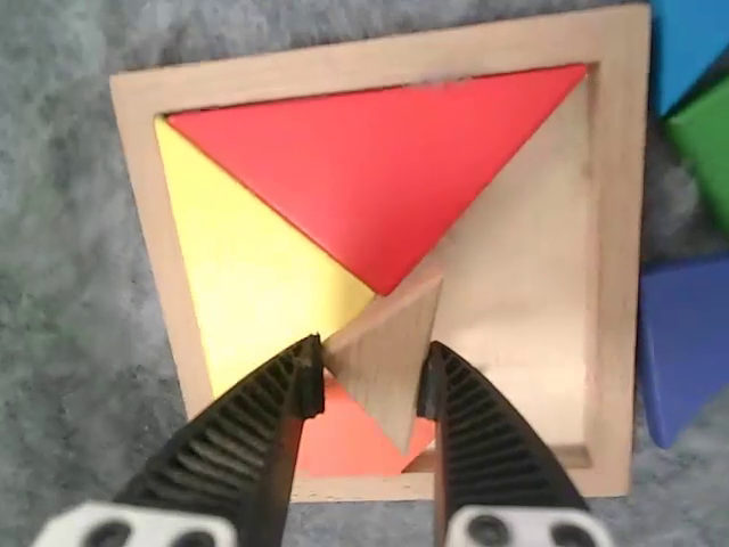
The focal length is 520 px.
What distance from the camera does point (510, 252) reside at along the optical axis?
133mm

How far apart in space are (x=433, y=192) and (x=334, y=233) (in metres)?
0.026

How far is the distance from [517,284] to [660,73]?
2.27 inches

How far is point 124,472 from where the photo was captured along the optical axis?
0.177m

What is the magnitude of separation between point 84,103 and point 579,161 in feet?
0.422

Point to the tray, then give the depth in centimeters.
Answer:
[615,228], 12.2 centimeters

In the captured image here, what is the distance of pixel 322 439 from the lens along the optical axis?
0.487 ft

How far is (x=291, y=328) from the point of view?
5.43 inches

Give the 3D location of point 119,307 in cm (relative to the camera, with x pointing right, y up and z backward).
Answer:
(-7.3, -1.2, -15.8)

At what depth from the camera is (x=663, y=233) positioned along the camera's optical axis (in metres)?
0.129

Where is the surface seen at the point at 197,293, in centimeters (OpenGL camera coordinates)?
(-4.4, -0.7, -13.9)

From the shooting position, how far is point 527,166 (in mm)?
126

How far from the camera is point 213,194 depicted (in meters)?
0.130

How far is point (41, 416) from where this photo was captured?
0.573ft

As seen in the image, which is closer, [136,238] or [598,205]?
[598,205]

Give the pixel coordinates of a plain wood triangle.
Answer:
[386, 382]

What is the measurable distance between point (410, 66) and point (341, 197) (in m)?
0.034
